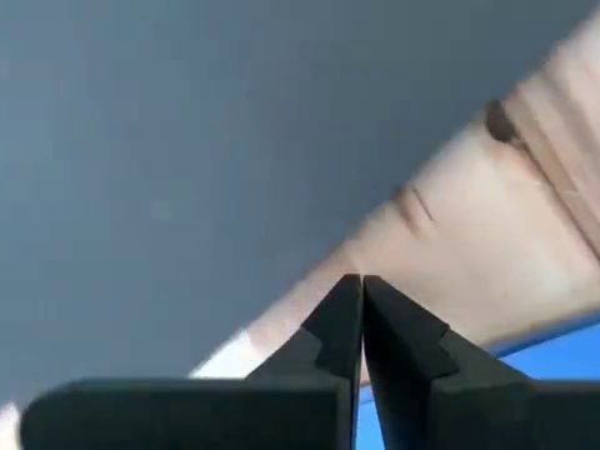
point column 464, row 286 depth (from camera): 101mm
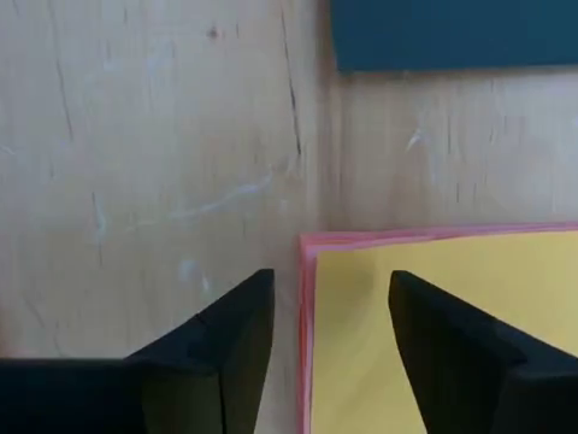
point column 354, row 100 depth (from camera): 117mm
